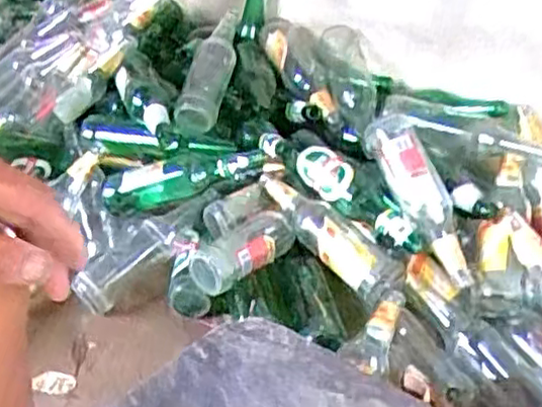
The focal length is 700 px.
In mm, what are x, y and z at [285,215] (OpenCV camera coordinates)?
(22, 17, 1040)

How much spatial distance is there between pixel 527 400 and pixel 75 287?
2.124 ft

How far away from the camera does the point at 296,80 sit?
1.136 meters

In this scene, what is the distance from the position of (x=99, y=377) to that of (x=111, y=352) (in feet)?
0.146

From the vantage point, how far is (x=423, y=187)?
39.64 inches

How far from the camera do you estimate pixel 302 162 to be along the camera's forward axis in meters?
1.068

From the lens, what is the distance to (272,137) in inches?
41.73

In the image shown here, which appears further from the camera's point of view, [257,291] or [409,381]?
[257,291]

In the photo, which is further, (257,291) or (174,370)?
(257,291)

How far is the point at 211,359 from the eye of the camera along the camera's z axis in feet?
2.417

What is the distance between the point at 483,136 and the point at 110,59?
0.594 metres

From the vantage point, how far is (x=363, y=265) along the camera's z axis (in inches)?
38.85

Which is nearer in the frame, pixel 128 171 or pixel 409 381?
pixel 409 381

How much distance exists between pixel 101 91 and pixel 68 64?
6.9 cm

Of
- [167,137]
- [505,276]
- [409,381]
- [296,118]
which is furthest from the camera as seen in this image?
[296,118]

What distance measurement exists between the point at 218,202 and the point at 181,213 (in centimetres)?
6.4

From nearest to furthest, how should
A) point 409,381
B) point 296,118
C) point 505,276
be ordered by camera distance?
point 409,381
point 505,276
point 296,118

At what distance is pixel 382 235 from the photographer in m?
1.023

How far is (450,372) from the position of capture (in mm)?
921

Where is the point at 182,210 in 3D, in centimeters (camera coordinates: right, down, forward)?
(-14.2, 1.1, 112.0)

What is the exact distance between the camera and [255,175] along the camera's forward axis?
1.133 m

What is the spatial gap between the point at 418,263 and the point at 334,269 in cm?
11.9

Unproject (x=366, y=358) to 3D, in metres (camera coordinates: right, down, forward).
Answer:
(0.123, 0.200, 0.908)
